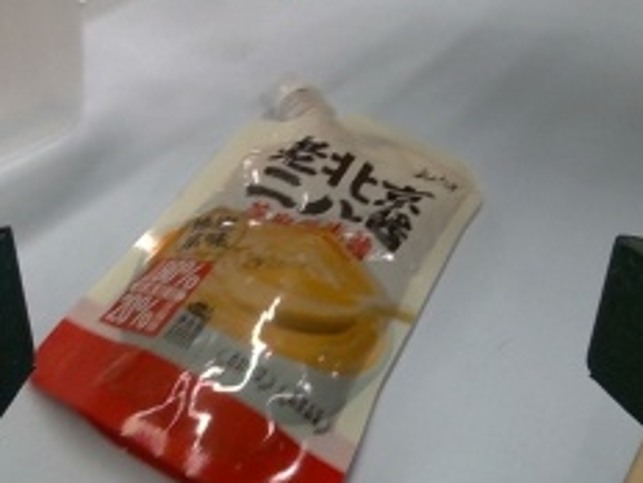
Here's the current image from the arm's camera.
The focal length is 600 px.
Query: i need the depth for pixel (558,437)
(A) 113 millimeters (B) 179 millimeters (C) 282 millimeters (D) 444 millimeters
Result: (B)
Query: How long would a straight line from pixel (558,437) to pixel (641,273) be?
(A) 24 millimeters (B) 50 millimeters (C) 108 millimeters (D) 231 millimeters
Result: (C)
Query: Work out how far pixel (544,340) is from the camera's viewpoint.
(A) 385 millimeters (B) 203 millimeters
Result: (B)
